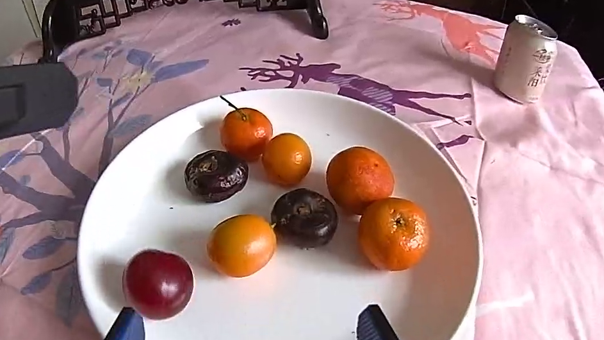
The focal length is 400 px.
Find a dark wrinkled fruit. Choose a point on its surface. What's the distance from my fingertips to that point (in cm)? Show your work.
Where the fingertips would meet: at (257, 321), depth ≈ 12.9 cm
Dark wrinkled fruit: at (304, 217), depth ≈ 23.8 cm
Ahead = object depth − fingertip depth = 23.8 − 12.9 = 10.9 cm
Right of the fingertips ≈ 3.0 cm
Down from the fingertips ≈ -3.3 cm
Straight-line distance = √(ahead² + right² + down²) = √(10.9² + 3.0² + (-3.3)²) = 11.8 cm
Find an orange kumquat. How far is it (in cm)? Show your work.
Pixel: (241, 244)
Opposite edges: (210, 261), (272, 230)
Size in pixels = √((272 − 210)² + (261 − 230)²) = 69 px
True size ≈ 4.0 cm
Depth = focal length × true size ÷ size in pixels = 400 × 4.0 ÷ 69 = 23.2 cm
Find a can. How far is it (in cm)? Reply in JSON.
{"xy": [526, 68], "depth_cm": 32.3}
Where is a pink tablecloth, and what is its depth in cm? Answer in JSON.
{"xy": [567, 256], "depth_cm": 22.7}
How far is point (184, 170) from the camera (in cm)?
29.8
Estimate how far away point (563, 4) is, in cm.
69.8
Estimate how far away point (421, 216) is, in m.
0.219
